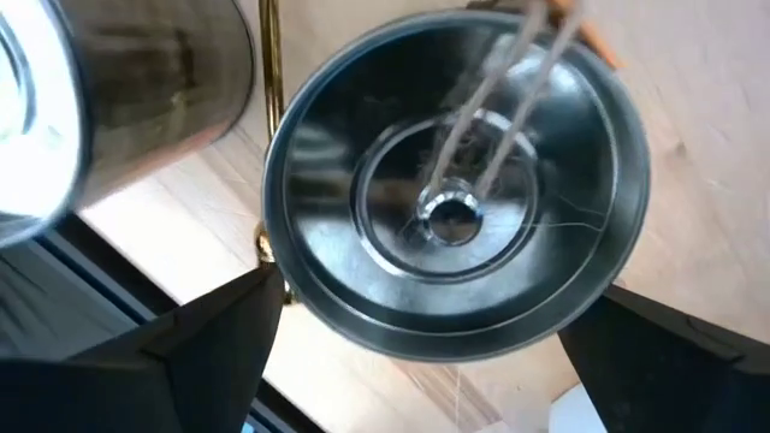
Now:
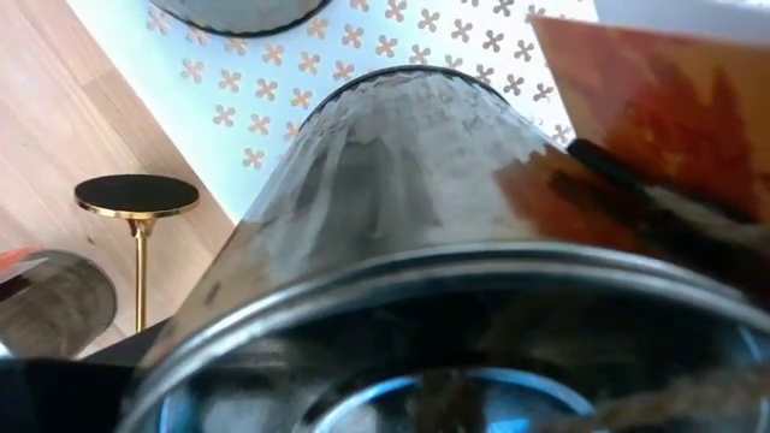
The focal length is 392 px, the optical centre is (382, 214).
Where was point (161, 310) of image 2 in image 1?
[308, 59]
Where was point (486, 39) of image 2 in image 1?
out of view
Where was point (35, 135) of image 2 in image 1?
out of view
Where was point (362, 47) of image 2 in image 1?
out of view
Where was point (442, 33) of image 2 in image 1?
out of view
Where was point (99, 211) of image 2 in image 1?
out of view
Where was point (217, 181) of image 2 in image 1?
out of view
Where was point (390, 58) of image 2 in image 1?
out of view
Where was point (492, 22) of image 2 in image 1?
out of view
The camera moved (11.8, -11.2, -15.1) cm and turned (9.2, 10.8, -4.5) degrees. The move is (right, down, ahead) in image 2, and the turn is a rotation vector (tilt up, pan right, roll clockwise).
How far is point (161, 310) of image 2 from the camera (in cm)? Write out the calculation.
In image 1: (308, 59)
Lens distortion: small
With the camera's turn undone = (308, 59) rotated by (-9.2, -10.8, 4.5) degrees = (244, 114)
Disparity in y = 114 − 310 = -196 px
Pixels from centre = 114 − 214 = -100 px
Depth = (focal length × move down − pixels from centre × move ahead) / disparity = (392 × (-11.2) − (-100) × (-15.1)) / (-196) = (-4390.4 − 1510) / (-196) = -5900.4 / (-196) = 30.1 cm
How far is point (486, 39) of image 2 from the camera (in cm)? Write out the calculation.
In image 1: out of view, so can't triangulate
Depth ≈ 13.0 cm
